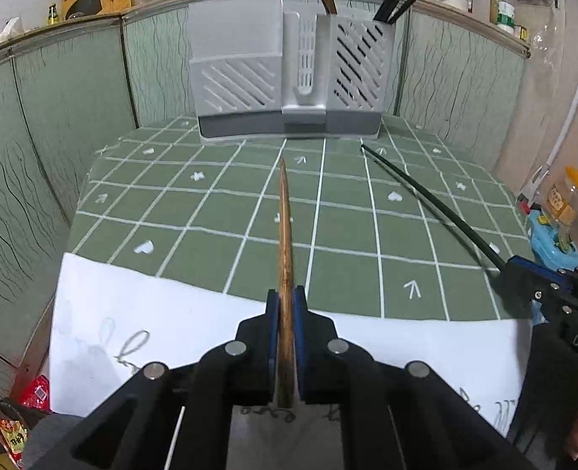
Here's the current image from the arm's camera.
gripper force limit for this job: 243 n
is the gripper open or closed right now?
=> it's closed, with the black fingers together around a thin wooden stick.
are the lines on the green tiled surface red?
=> no, they're white
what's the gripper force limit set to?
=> the gripper force limit is 243 n.
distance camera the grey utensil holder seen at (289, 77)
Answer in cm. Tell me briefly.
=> Close to 25.7 centimeters.
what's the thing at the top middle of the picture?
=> a pale grey slotted plastic container
